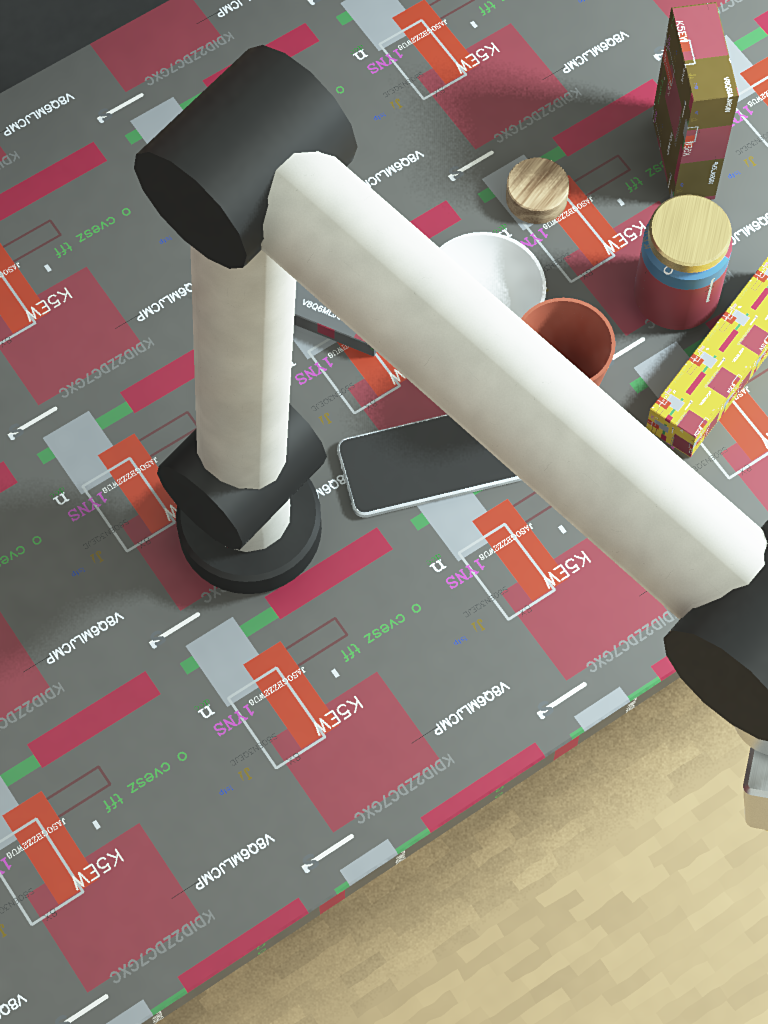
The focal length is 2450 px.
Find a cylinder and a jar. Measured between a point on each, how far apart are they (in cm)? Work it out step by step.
Cylinder: pixel (537, 190), depth ≈ 215.7 cm
Jar: pixel (683, 262), depth ≈ 202.5 cm
Difference across the image ≈ 13.6 cm
Depth difference = 215.7 - 202.5 = 13.2 cm
Distance = √(difference across the image² + depth difference²) = √(13.6² + 13.2²) = 19.0 cm
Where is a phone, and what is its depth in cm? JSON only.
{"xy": [416, 466], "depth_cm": 206.8}
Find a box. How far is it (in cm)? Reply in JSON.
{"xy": [694, 101], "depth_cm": 202.8}
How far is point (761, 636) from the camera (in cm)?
136.0
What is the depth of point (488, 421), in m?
1.414
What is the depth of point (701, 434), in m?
2.059
